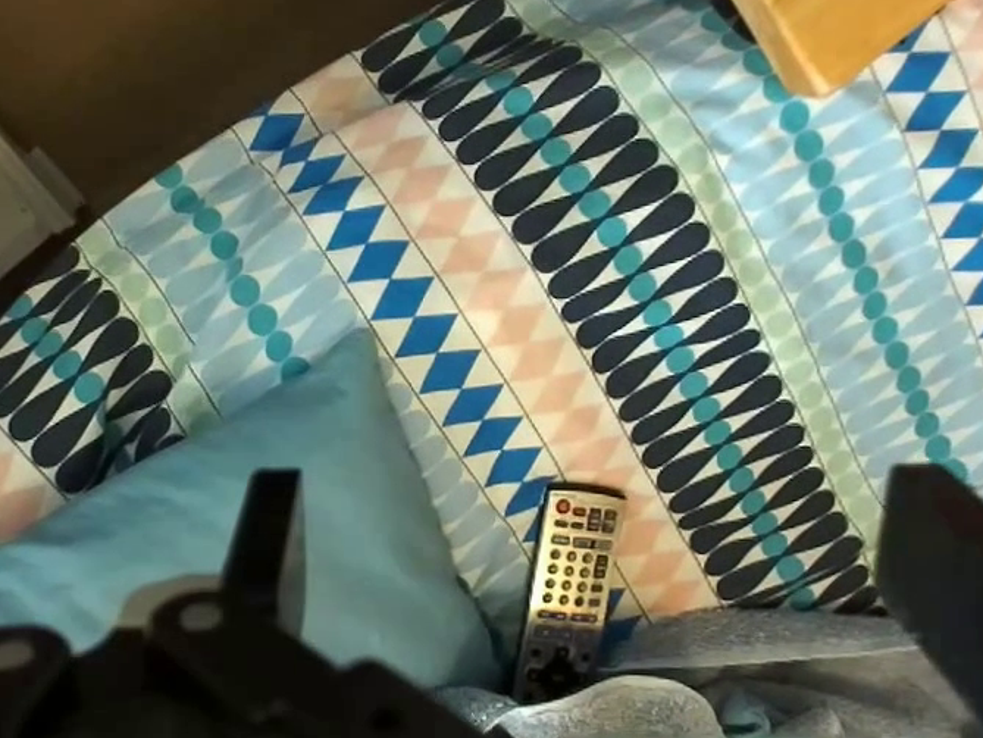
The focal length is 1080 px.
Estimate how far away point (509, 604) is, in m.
0.664
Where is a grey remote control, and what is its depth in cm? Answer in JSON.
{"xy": [572, 571], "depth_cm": 65.1}
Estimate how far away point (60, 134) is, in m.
1.146
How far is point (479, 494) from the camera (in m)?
0.631
